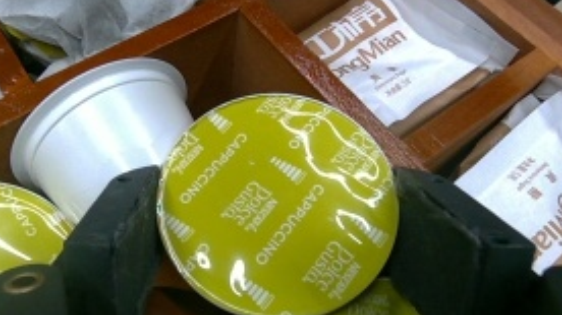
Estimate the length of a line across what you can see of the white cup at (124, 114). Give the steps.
Real size ≈ 5.0 cm
Opposite edges: (26, 184), (180, 75)
Size in the image = √((180 - 26)² + (184 - 75)²) = 189 px
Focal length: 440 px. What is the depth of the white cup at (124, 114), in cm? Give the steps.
Depth = focal length · real size / size in the image = 440 · 5.0 / 189 = 11.6 cm
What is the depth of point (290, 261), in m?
0.088
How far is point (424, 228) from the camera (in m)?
0.077
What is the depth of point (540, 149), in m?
0.119
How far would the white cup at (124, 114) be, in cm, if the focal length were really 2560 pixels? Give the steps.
Depth = focal length · real size / size in the image = 2560 · 5.0 / 189 = 67.7 cm
